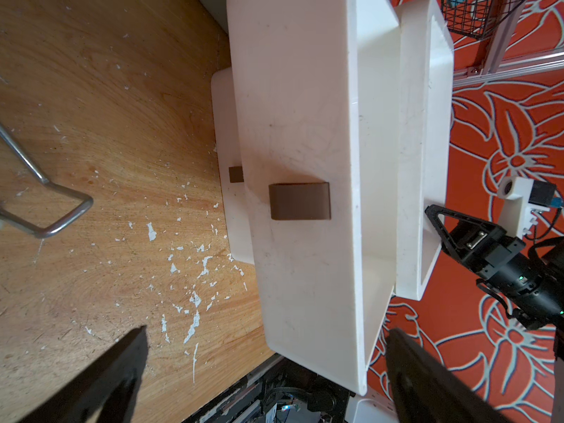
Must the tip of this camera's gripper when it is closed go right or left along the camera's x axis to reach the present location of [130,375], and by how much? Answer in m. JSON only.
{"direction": "left", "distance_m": 0.048}

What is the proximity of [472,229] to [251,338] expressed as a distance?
390 millimetres

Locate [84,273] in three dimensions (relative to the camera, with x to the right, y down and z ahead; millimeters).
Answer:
(-178, 53, 200)

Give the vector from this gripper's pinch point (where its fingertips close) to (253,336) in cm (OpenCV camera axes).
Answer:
(-4.5, 16.8, 34.3)

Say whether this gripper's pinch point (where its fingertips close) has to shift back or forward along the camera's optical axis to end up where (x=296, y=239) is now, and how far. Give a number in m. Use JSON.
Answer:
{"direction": "forward", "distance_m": 0.059}

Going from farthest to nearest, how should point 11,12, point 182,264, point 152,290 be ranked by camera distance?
point 182,264 → point 152,290 → point 11,12

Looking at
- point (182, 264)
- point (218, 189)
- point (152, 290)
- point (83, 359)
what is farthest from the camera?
point (218, 189)

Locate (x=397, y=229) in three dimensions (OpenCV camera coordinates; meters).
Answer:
(0.113, 0.016, 0.245)

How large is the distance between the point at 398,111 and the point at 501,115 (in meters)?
0.675

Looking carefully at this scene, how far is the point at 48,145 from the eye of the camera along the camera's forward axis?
0.568 ft

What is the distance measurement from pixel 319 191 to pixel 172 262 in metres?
0.222

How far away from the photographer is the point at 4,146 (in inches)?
5.97

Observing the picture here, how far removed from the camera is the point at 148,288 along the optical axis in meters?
0.255

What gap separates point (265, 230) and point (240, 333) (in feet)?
0.994

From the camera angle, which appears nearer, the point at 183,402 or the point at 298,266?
the point at 298,266

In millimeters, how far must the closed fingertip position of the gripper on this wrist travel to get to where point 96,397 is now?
56

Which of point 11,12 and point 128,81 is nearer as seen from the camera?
point 11,12

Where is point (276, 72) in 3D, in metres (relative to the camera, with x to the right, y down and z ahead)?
(-0.004, -0.075, 0.135)

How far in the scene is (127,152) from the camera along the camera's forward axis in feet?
0.741

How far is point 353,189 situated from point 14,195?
0.777 feet

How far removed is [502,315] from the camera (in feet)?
2.112

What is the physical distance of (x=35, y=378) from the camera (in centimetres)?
17.5

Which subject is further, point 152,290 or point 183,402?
point 183,402

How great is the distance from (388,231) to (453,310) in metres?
0.598

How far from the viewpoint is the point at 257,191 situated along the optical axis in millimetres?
162

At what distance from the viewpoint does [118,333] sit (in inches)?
9.02

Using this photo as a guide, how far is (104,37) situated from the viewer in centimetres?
20.1
